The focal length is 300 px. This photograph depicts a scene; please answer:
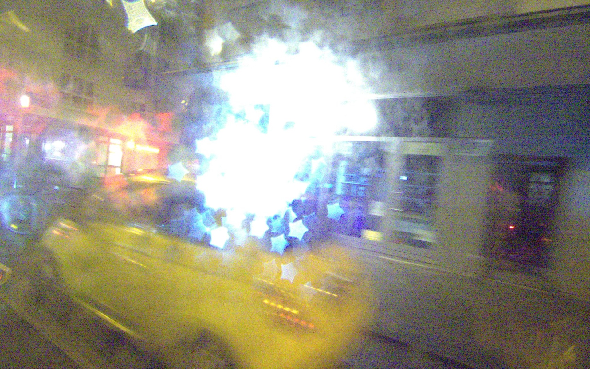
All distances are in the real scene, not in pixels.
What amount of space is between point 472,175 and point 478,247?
4.30ft

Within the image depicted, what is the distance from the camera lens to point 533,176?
41.7ft

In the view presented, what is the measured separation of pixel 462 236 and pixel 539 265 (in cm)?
263

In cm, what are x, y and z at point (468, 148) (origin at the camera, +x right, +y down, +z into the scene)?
(328, -82, 579)

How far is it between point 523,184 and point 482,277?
34.8 ft

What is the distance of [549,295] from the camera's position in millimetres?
4997

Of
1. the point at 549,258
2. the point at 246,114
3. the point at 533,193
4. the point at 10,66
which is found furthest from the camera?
the point at 10,66

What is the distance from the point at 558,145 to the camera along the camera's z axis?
5111 mm

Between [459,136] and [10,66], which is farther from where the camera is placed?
[10,66]

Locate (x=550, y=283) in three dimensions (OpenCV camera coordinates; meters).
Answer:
(4.35, 1.49, 5.18)

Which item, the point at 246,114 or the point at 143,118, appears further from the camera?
the point at 246,114

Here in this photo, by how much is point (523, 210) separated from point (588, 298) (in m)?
10.5

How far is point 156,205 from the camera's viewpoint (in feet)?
7.95

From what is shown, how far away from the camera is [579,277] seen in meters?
4.94

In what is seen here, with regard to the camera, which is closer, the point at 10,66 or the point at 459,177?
the point at 459,177

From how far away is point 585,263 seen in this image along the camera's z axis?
16.1 ft

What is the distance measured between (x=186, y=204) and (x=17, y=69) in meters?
22.6

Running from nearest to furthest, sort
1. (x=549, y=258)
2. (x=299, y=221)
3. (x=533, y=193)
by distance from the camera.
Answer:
(x=299, y=221), (x=549, y=258), (x=533, y=193)

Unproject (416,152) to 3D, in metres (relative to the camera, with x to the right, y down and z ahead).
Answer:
(2.50, -0.81, 6.28)

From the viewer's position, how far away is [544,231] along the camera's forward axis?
7.53 metres

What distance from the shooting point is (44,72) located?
16.3 meters

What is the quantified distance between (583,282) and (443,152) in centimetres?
298

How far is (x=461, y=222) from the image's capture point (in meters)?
5.82
